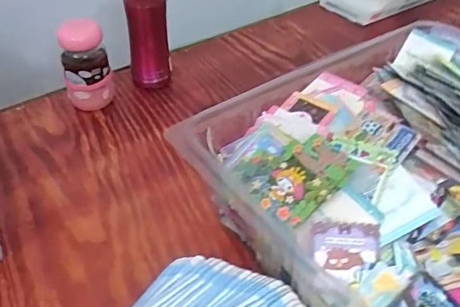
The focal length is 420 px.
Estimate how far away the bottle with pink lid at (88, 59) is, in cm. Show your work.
Edges: (78, 18), (94, 110)
Physical span ≈ 14.7 cm
Span in the image = √((94 − 78)² + (110 − 18)²) = 93 px
Distance from the camera = focal length × physical span ÷ span in the image = 420 × 14.7 ÷ 93 = 66.4 cm
